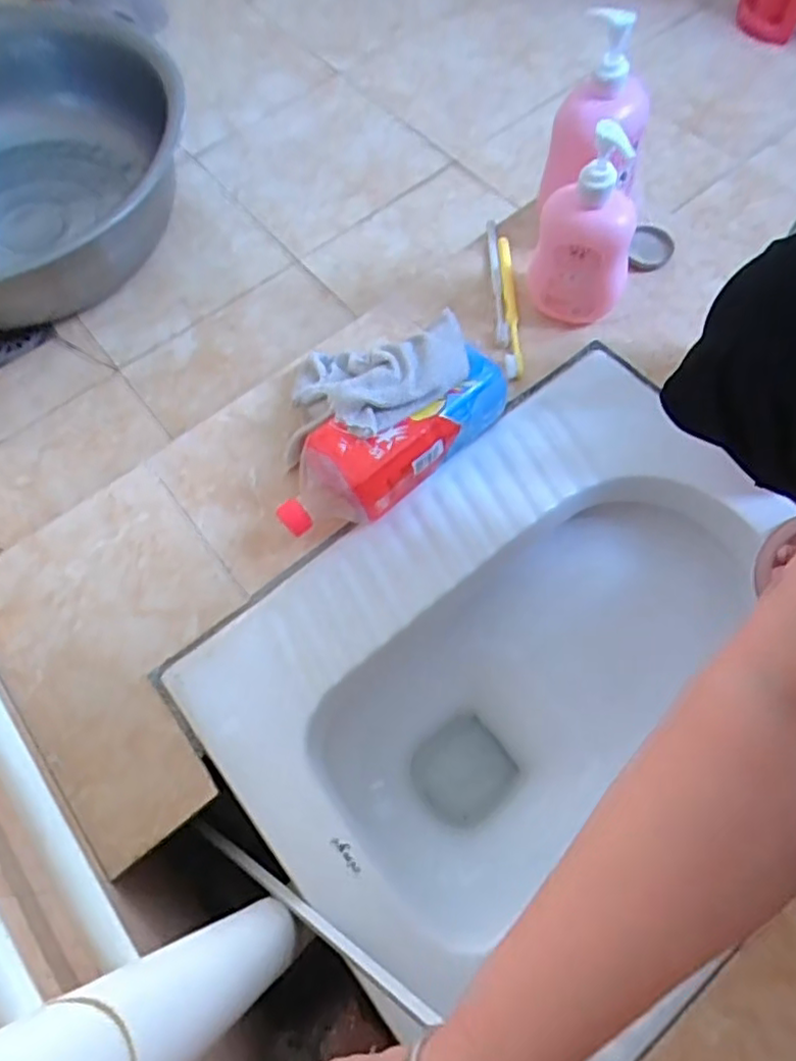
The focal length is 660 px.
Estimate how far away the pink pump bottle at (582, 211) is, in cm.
58.7
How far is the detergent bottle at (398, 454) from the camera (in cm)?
56.9
